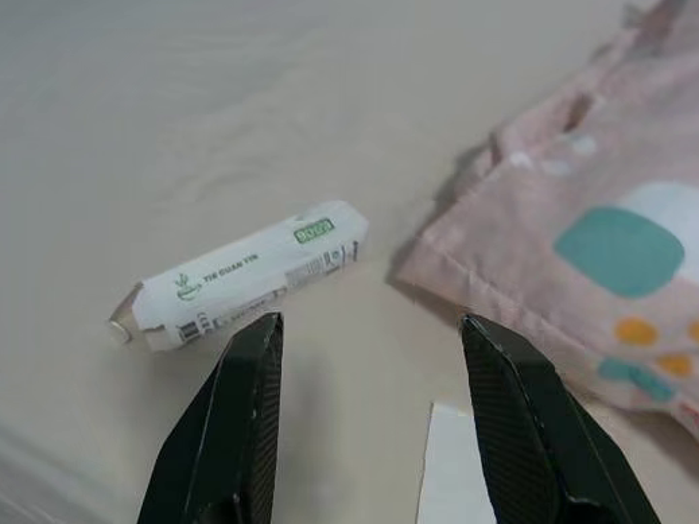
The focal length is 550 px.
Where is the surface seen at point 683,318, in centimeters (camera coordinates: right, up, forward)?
(15.8, -2.7, 26.5)

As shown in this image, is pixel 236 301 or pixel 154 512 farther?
pixel 236 301

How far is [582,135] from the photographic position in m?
0.337

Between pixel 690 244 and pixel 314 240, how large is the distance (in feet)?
0.654

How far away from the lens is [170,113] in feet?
1.402

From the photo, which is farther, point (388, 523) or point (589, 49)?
point (589, 49)

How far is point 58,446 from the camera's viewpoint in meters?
0.300

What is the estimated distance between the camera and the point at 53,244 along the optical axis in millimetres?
360

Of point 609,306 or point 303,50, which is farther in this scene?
point 303,50

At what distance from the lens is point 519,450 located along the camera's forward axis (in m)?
0.082

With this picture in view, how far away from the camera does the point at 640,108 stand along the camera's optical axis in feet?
1.100

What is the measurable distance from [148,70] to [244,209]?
0.173 m

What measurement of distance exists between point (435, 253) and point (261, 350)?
0.233m

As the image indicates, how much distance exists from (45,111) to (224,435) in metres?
0.439

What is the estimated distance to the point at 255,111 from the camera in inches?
17.01

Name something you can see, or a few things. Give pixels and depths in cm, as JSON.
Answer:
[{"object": "pillow", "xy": [625, 213], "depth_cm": 28.6}]

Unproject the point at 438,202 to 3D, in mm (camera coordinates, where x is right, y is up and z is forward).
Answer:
(63, 42, 392)

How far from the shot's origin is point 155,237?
14.42 inches
